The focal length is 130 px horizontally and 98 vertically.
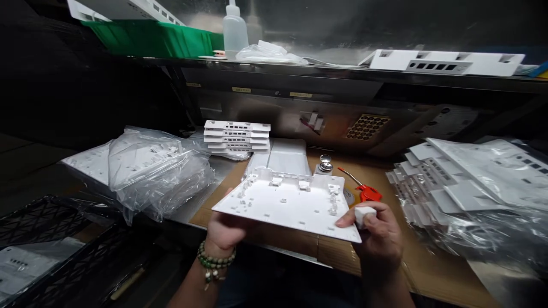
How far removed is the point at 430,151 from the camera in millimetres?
347

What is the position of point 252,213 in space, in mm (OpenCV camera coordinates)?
(-32, 128, 223)

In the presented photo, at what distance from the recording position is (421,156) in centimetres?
35.8

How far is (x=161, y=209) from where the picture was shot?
30.9 centimetres

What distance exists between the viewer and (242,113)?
61.8 centimetres

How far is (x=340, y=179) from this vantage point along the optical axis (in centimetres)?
29.2

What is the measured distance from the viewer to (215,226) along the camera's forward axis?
23.5 cm

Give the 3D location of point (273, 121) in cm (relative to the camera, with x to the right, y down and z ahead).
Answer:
(0.5, -20.5, 61.5)

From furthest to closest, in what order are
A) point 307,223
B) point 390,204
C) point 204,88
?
point 204,88, point 390,204, point 307,223

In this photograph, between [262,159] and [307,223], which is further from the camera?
[262,159]

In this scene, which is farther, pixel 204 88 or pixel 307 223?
pixel 204 88

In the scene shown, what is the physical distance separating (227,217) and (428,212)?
1.509ft

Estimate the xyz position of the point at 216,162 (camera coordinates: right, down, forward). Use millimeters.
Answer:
(-225, 39, 545)

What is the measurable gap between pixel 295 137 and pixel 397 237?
506 millimetres

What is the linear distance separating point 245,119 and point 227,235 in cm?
56.8

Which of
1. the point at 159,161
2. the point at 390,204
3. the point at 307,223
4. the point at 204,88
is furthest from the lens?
the point at 204,88

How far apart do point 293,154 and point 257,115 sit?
0.288 metres

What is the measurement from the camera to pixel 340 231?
0.188m

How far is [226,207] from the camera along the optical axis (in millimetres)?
234

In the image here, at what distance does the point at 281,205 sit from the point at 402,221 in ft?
1.319

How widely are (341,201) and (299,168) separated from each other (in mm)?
227

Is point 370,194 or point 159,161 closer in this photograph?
point 159,161

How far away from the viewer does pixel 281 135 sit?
2.051 feet
